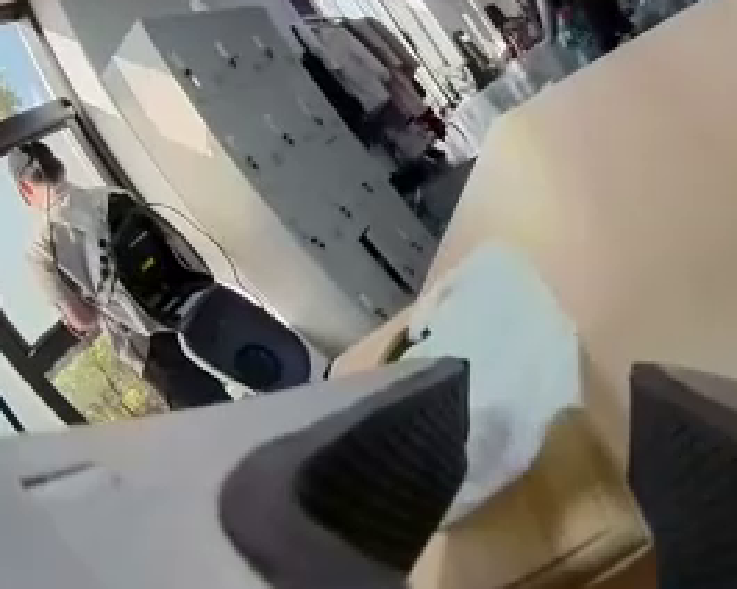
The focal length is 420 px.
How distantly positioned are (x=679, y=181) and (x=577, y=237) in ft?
0.33

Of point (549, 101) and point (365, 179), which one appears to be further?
point (365, 179)

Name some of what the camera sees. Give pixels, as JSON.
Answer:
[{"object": "tissue", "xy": [504, 345]}]

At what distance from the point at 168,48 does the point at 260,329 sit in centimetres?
120.5

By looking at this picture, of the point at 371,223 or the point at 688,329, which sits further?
the point at 371,223

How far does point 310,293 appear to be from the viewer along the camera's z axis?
2089 millimetres

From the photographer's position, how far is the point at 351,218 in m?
2.21

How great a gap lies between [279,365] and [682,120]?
148.8 cm

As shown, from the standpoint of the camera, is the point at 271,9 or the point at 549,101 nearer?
the point at 549,101

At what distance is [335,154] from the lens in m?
2.27

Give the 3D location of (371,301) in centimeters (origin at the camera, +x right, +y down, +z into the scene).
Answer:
(1.2, 3.3, 210.6)

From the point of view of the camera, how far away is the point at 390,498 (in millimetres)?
94

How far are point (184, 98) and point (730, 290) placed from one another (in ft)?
6.48

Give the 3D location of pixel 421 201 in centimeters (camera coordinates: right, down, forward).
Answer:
(35.4, -64.9, 299.4)

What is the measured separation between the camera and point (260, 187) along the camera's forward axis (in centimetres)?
185.4

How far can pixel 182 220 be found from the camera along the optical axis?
215.9 cm

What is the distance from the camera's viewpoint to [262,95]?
2.01m

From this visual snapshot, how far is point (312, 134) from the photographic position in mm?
2198
